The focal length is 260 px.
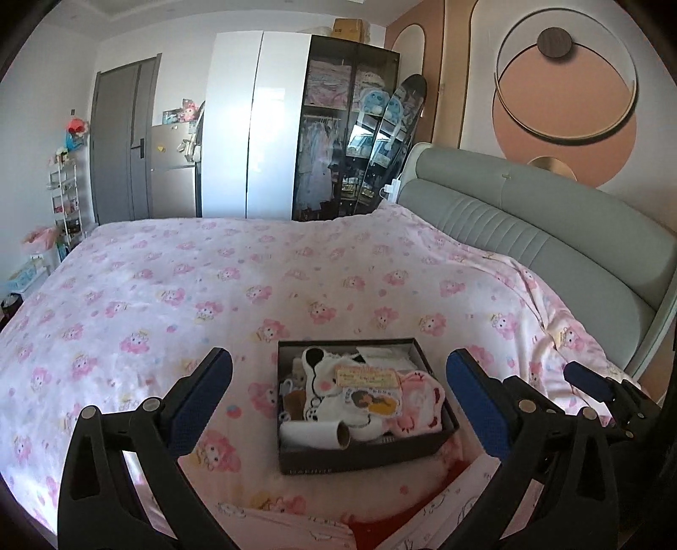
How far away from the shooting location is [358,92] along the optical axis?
1792 millimetres

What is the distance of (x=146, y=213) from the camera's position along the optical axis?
206.0cm

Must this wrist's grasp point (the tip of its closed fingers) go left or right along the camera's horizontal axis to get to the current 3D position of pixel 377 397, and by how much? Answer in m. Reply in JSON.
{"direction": "right", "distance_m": 0.063}

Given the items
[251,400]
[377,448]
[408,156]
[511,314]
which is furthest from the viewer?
[408,156]

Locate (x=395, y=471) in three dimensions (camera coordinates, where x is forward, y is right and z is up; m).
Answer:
(0.366, 0.106, -0.355)

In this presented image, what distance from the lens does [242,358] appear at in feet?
1.79

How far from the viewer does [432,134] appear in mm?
1433

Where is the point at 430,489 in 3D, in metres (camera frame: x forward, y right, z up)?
(0.329, 0.168, -0.384)

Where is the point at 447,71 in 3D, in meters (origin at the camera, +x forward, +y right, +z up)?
(1.146, 0.695, 1.284)

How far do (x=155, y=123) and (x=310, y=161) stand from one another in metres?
1.51

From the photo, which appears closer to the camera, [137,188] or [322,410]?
[322,410]

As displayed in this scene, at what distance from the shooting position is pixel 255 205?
1993mm

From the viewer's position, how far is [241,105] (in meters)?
1.57

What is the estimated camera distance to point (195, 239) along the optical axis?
1040mm

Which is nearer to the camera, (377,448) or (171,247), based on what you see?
(377,448)

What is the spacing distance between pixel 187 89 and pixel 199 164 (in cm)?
77.9

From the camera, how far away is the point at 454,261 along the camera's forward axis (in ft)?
2.85

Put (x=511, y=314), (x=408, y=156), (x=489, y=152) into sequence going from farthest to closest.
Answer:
1. (x=408, y=156)
2. (x=489, y=152)
3. (x=511, y=314)

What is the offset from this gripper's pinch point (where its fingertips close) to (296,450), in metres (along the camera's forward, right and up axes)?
(0.174, -0.057, -0.210)

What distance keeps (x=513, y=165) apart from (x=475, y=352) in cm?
78.6

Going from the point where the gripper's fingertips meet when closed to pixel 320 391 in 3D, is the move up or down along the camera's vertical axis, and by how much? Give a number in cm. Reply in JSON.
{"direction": "down", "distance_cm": 15.5}

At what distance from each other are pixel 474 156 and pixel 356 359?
1.12 m

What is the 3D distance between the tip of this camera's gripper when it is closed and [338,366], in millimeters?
330

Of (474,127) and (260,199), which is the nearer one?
(474,127)

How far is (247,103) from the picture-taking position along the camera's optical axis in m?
1.57

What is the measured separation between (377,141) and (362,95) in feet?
1.43

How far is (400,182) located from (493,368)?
1.28 meters
